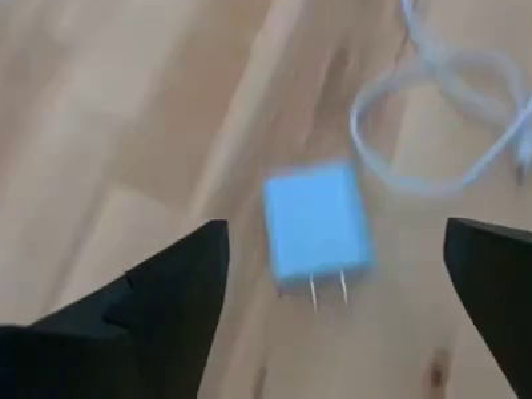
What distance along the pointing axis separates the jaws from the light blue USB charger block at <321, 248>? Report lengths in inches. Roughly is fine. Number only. 3
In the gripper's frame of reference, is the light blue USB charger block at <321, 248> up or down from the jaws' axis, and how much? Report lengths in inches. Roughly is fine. down 2
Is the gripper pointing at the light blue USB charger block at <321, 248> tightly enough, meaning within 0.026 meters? No.
